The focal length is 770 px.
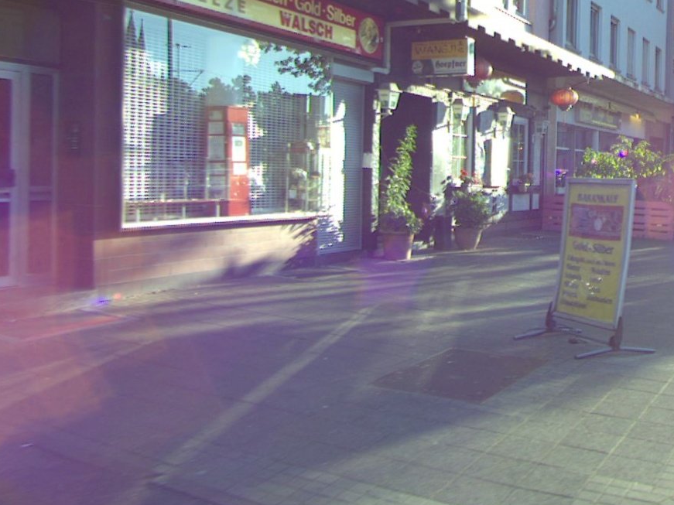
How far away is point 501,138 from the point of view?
1513 cm

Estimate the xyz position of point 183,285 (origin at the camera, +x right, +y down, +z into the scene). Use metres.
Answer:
(-1.61, 0.33, 8.88)

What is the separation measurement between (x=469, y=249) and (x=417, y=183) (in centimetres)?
149

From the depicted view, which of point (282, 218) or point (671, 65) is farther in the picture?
point (671, 65)

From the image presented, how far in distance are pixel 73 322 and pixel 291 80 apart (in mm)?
5027

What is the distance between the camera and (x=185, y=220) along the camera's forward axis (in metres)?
8.78

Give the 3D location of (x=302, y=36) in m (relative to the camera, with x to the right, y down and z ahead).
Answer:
(-0.43, -2.71, 10.08)

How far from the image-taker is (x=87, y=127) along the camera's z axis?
804cm

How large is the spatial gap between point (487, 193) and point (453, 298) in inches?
276

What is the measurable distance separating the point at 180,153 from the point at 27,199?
6.34ft

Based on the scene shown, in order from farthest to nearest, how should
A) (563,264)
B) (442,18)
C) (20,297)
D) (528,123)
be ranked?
(528,123), (442,18), (20,297), (563,264)

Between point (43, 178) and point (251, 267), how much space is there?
2540 millimetres

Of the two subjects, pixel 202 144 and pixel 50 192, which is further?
pixel 202 144

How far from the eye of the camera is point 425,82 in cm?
1277

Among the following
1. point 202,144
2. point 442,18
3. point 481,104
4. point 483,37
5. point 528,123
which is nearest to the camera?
point 202,144

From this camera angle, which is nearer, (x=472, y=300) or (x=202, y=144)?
(x=472, y=300)

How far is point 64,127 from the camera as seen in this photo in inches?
327

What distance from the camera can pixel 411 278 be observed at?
9.73 metres

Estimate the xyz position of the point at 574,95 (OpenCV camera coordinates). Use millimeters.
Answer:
(5244, -3343, 16287)

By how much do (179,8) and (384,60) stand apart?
414cm

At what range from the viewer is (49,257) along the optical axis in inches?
334

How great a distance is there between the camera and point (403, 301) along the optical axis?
8294 mm

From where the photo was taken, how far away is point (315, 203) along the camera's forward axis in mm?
10941
